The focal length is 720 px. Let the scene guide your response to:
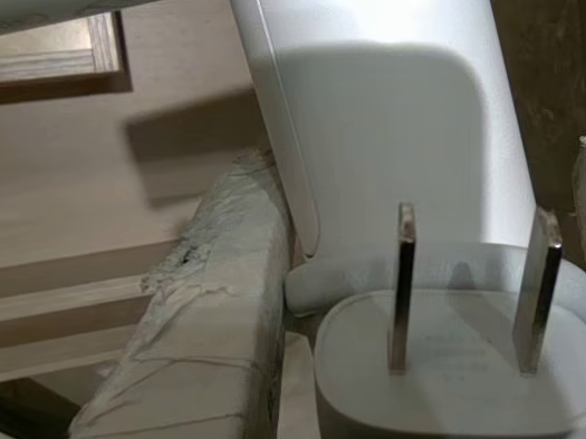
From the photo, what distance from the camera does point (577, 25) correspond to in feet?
1.886

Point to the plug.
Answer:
[458,397]

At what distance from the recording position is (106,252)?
671 millimetres

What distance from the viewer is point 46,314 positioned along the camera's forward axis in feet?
1.996

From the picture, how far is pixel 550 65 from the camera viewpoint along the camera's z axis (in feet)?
2.044

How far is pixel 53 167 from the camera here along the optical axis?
0.659 m

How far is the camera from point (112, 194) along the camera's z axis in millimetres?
673

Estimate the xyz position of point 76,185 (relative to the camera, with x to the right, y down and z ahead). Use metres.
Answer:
(-0.190, -0.031, 0.664)

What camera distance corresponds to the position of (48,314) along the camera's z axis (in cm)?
60.8

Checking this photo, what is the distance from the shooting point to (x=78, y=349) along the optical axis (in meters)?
0.547
